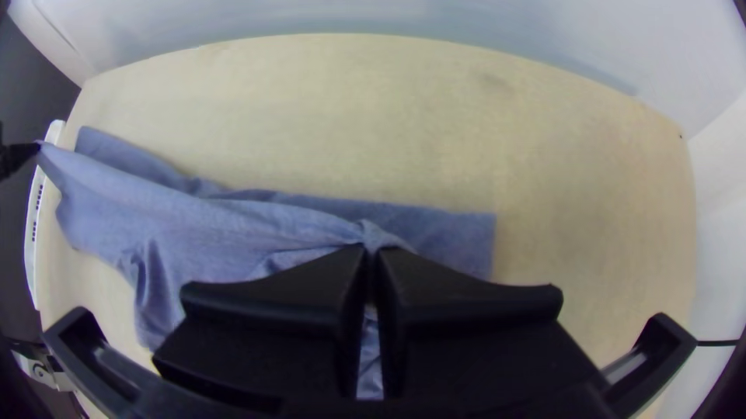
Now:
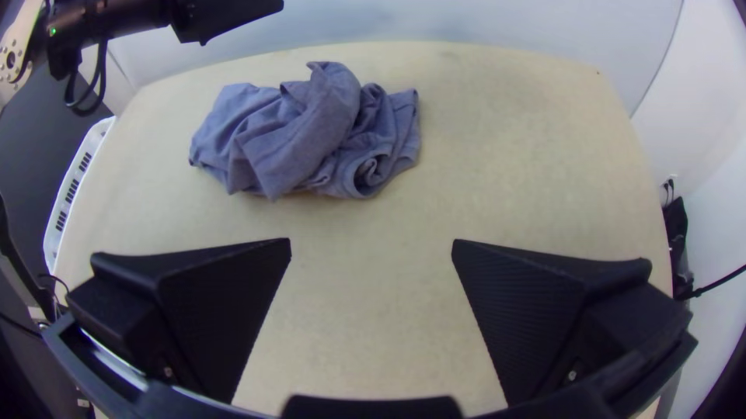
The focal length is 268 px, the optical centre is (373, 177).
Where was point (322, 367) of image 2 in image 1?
out of view
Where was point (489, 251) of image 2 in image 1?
on the gripper
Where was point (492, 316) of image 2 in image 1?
on the gripper
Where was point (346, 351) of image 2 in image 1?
out of view
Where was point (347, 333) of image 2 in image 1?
out of view
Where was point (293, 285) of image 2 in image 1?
out of view
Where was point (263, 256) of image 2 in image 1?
on the gripper
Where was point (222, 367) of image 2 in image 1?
on the gripper
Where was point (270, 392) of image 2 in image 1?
out of view
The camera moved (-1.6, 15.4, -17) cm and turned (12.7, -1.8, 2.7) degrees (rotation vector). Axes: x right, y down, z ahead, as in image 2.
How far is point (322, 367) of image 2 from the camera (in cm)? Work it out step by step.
Match in image 1: out of view, so can't triangulate
Depth by eye ≈ 18.7 cm
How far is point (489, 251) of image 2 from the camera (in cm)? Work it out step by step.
Match in image 1: it moves with the camera, so can't triangulate
Depth by eye ≈ 7.9 cm
